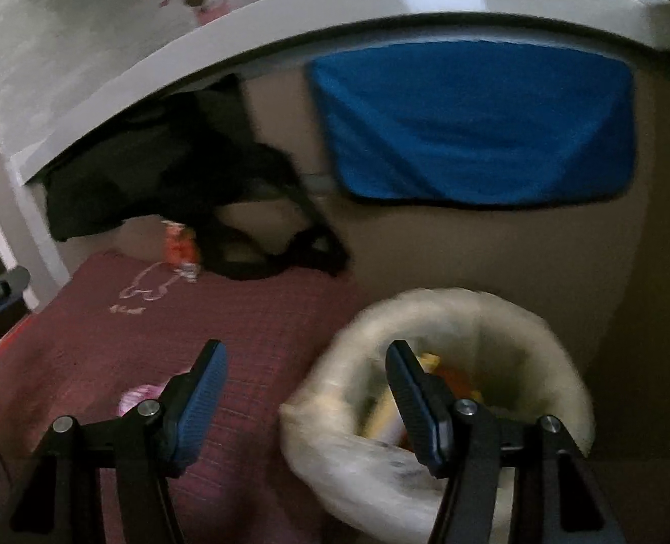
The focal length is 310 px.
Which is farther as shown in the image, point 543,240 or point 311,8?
point 543,240

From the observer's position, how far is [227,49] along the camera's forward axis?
0.253 metres

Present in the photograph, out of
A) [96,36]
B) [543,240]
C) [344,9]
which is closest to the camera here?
[344,9]

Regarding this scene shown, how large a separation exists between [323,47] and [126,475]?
345 millimetres

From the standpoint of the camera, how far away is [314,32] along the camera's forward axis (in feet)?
0.767

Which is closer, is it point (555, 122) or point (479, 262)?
point (555, 122)

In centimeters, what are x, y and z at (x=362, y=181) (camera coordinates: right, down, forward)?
(3.0, -9.5, 31.9)

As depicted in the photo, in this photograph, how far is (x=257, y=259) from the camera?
1.392 feet

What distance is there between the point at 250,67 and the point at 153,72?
5.26 inches

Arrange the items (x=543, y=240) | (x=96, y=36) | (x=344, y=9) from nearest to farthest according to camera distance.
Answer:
(x=344, y=9) < (x=543, y=240) < (x=96, y=36)

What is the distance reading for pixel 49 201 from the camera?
0.481m

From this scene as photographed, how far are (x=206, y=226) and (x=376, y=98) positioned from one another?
283mm

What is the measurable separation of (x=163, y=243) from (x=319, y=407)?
42.1 centimetres

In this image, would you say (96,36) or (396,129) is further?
(96,36)

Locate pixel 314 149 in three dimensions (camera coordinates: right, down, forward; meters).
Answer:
(-0.021, -0.134, 0.323)

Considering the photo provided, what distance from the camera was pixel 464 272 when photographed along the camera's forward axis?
350 mm

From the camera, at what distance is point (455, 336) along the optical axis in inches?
11.62

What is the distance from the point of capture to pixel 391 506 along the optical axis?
0.149 metres

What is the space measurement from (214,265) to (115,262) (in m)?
0.290

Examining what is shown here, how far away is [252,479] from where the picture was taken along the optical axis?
0.210 m

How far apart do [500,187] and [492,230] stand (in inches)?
2.12

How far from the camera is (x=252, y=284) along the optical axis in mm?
398

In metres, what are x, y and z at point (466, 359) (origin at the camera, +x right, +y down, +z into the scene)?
(0.143, 0.093, 0.305)
